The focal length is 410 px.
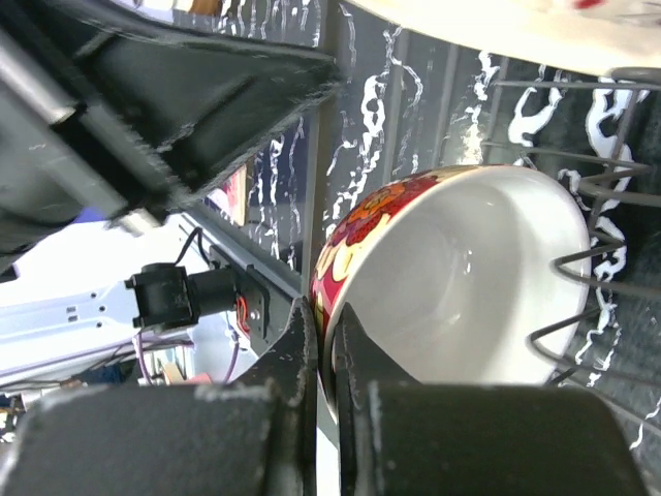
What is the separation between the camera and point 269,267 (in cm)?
50.9

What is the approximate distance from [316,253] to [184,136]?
26.1 cm

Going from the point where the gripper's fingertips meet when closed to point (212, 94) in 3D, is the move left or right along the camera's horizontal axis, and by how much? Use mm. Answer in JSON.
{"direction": "left", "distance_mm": 44}

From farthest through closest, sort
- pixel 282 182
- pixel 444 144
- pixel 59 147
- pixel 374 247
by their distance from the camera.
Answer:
pixel 282 182
pixel 444 144
pixel 59 147
pixel 374 247

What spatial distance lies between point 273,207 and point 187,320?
191 mm

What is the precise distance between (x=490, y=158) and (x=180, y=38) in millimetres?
175

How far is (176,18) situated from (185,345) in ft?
2.110

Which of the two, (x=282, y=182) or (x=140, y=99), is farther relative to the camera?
(x=282, y=182)

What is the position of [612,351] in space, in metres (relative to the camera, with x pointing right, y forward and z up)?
(0.137, 0.197, -0.049)

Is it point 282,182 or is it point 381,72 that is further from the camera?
point 282,182

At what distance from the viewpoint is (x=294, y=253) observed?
17.54 inches

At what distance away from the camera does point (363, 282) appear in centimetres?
16.2

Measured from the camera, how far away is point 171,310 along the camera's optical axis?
50.3 centimetres

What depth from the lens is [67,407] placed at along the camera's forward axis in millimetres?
32

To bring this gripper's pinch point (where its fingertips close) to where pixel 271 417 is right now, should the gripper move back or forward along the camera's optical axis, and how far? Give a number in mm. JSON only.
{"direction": "back", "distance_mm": 114}

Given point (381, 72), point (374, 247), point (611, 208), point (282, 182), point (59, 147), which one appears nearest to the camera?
point (374, 247)

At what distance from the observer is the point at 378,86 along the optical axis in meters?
0.301

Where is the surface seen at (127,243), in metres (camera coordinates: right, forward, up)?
(-0.403, 0.783, 0.018)

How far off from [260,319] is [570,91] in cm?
43.1

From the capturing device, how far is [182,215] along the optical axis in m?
0.796

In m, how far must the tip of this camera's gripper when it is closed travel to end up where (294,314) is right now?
0.031

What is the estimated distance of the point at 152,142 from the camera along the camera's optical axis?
15.2 centimetres

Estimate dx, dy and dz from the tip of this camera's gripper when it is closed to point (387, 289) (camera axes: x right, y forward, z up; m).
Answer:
(0.024, 0.020, 0.004)

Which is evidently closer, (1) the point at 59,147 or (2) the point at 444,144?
(1) the point at 59,147

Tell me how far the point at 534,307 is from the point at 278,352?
0.127 metres

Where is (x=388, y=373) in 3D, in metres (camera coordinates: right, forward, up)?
(0.011, 0.079, -0.024)

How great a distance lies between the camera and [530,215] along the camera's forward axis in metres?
0.155
